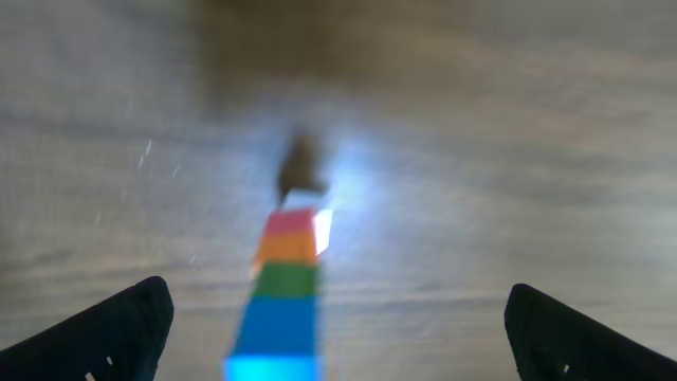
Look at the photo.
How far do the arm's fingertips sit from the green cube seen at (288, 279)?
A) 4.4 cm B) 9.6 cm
A) 4.4 cm
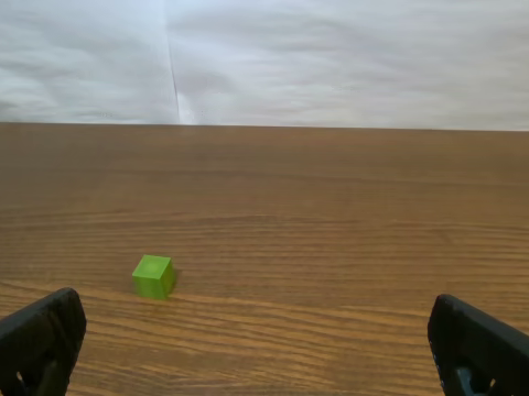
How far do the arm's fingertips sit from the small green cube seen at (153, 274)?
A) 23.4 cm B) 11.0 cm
A) 23.4 cm
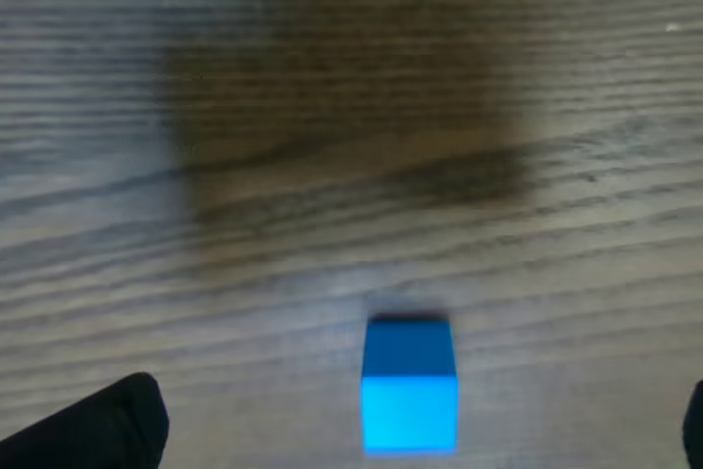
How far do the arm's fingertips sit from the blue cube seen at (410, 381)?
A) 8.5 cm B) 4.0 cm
B) 4.0 cm
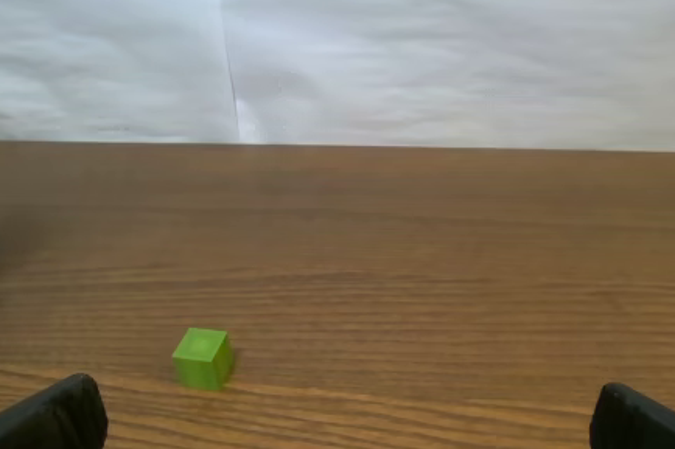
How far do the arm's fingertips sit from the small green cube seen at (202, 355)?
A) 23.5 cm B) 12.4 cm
A) 23.5 cm
